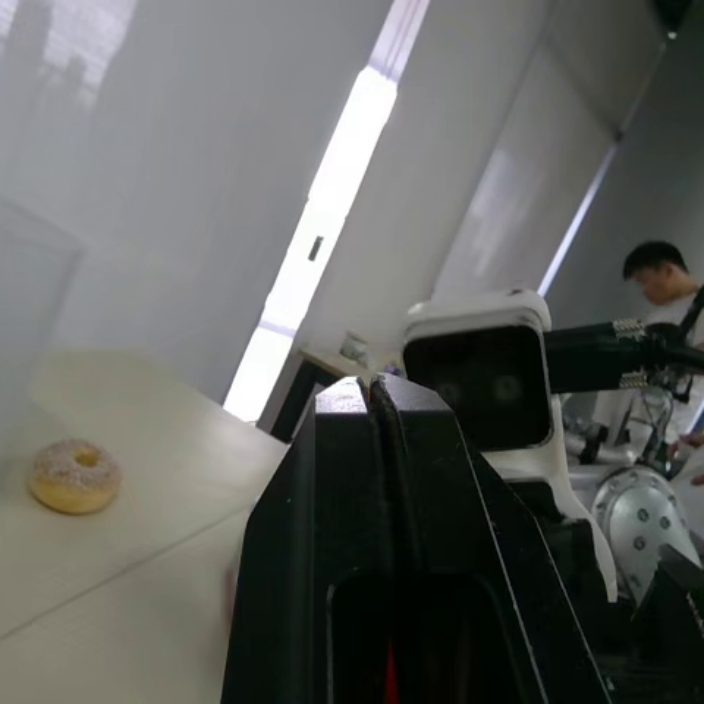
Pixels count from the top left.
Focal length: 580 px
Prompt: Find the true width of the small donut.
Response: around 7.1 cm

